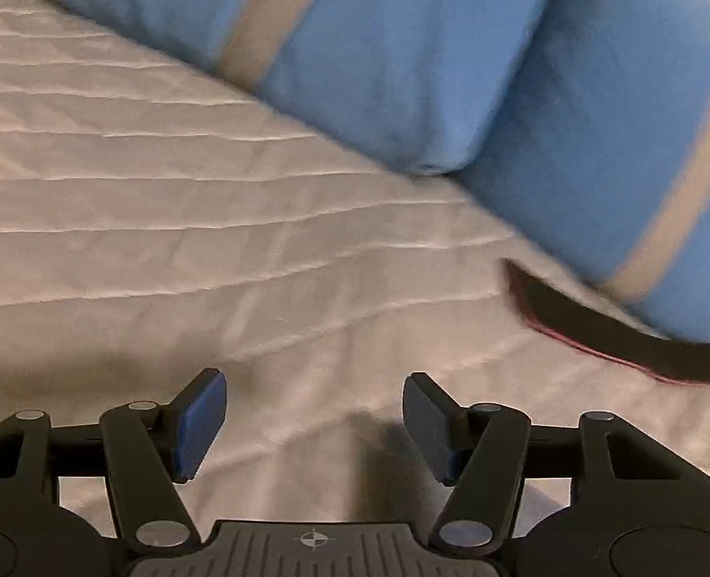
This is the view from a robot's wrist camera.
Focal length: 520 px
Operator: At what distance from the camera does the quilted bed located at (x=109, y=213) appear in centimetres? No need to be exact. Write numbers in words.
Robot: Twenty-three centimetres.
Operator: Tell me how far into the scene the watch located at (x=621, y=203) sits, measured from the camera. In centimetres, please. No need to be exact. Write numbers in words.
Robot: Not in view.
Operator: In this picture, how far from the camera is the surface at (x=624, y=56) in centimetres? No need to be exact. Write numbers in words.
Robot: Thirty-six centimetres.
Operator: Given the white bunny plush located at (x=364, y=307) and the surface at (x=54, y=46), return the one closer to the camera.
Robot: Not found.
